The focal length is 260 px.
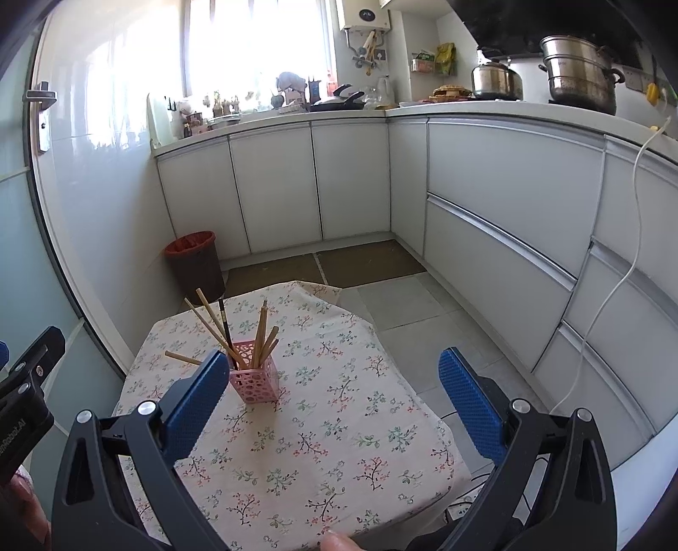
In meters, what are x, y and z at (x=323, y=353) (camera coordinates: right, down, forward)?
(-0.024, 0.153, 0.534)

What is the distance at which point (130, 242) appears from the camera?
2.530 ft

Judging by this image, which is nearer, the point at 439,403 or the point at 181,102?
the point at 439,403

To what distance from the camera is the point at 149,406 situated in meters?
0.062

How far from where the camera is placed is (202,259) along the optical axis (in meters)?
1.064

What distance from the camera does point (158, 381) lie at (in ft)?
1.534

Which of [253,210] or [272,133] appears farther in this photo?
[253,210]

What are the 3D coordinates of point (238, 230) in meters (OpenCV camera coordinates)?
(-0.511, -0.263, 1.300)

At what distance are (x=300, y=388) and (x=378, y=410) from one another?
15.2 cm

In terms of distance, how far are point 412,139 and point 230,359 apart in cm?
109.2

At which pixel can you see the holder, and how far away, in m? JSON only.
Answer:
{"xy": [256, 382], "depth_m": 0.403}

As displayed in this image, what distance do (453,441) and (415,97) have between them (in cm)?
172.6

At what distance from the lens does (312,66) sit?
1.394 m

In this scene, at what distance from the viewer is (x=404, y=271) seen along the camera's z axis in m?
1.264

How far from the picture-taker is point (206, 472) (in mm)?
304

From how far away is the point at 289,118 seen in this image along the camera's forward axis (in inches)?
41.74

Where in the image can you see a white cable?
[639, 238]

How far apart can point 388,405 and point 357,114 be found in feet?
4.104

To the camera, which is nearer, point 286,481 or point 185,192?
point 286,481
